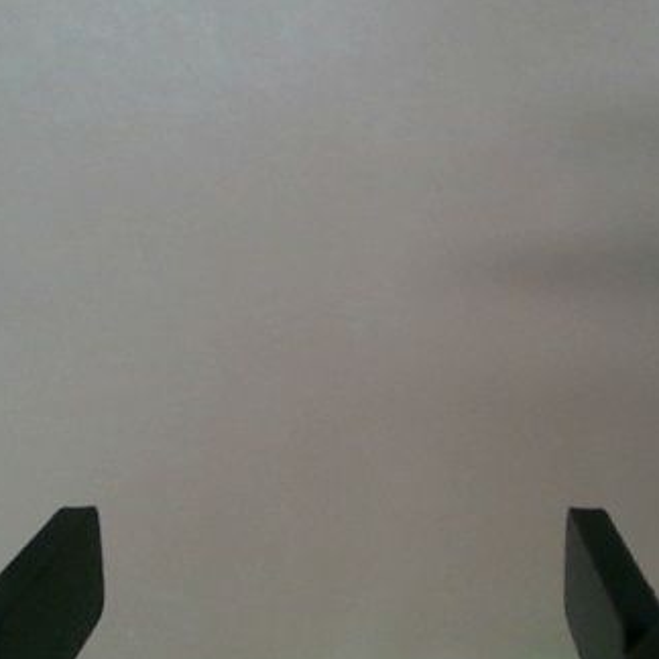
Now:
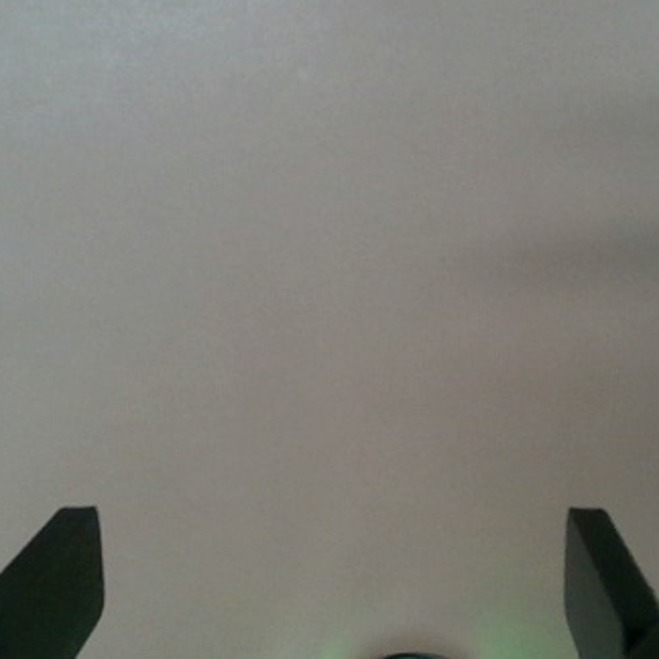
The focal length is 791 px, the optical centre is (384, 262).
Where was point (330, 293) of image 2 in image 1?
[390, 344]
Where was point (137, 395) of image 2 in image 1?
[187, 433]
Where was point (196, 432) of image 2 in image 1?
[244, 474]
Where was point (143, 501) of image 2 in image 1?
[185, 539]
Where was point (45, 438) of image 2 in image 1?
[92, 469]
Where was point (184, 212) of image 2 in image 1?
[247, 254]
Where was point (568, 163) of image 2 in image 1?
[644, 228]
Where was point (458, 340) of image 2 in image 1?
[518, 399]
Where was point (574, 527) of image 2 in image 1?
on the gripper
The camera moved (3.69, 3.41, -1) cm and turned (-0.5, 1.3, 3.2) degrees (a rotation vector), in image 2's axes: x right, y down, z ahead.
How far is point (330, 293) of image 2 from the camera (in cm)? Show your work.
Match in image 1: (390, 344)
Lens distortion: small
With the camera's turn undone = (390, 344) rotated by (0.5, -1.3, -3.2) degrees = (376, 337)
Disparity in x = 376 - 330 = 46 px
Pixels from centre = 376 - 384 = -8 px
Depth = (focal length * move right - pixels from centre * move ahead) / disparity = (791 * 3.69 - (-8) * (-1)) / 46 = (2918.79 - 8) / 46 = 2910.79 / 46 = 63.3 cm
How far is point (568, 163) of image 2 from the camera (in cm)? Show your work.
Match in image 1: (644, 228)
Lens distortion: small
With the camera's turn undone = (644, 228) rotated by (0.5, -1.3, -3.2) degrees = (622, 207)
Disparity in x = 622 - 568 = 54 px
Pixels from centre = 622 - 384 = 238 px
Depth = (focal length * move right - pixels from centre * move ahead) / disparity = (791 * 3.69 - 238 * (-1)) / 54 = (2918.79 - (-238)) / 54 = 3156.79 / 54 = 58.5 cm
